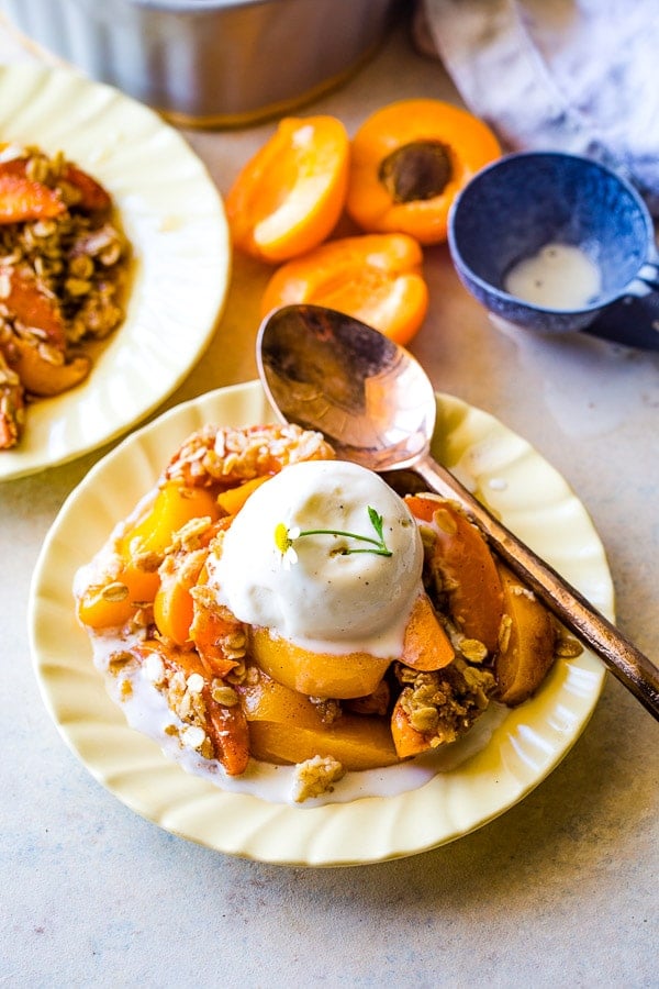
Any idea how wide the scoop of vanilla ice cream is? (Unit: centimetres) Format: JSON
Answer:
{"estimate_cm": 6.0}
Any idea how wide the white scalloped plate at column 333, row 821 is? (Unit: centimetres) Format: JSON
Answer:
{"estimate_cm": 17.3}
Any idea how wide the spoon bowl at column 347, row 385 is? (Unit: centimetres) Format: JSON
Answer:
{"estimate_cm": 4.0}
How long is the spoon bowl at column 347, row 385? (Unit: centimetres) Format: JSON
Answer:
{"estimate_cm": 7.1}
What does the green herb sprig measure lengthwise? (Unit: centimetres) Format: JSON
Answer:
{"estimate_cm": 3.2}
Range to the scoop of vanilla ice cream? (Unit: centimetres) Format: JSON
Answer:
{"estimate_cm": 45.9}
